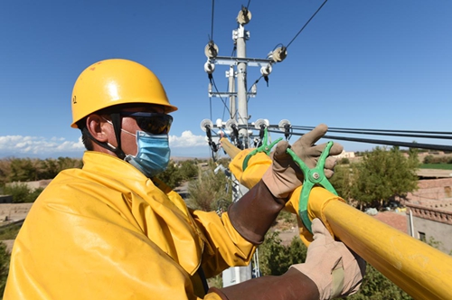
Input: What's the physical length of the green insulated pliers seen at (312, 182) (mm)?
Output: 195 mm
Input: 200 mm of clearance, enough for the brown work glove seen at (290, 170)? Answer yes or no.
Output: yes
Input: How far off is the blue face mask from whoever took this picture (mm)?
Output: 781 mm
